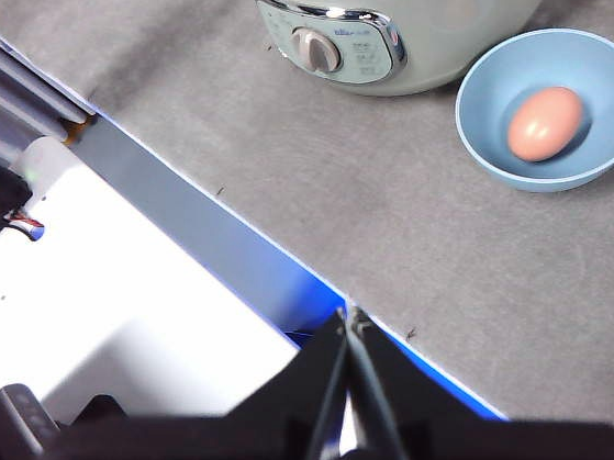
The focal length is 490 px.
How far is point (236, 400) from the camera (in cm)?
38.5
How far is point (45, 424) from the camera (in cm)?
34.2
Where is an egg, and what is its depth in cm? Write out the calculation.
Pixel: (545, 123)
Edges: (524, 102), (566, 144)
Size in the image = √((566 - 524)² + (144 - 102)²) = 59 px
True size ≈ 4.2 cm
Depth = focal length · true size / size in the image = 490 · 4.2 / 59 = 34.9 cm
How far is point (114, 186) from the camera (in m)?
0.497
